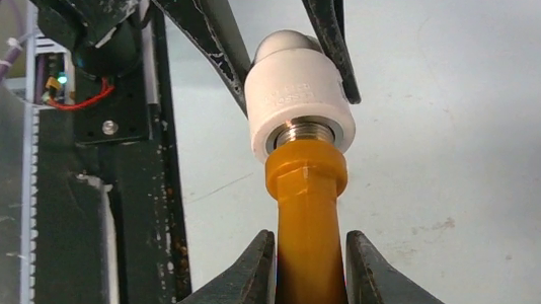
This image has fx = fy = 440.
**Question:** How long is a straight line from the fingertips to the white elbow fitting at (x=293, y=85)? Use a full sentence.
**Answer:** The distance from the fingertips to the white elbow fitting at (x=293, y=85) is 5.3 centimeters.

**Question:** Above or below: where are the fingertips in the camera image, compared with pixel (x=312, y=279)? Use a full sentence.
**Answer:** The fingertips appear above pixel (x=312, y=279) in the camera image.

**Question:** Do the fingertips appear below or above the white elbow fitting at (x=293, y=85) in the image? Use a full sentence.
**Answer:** In the image, the fingertips are below the white elbow fitting at (x=293, y=85).

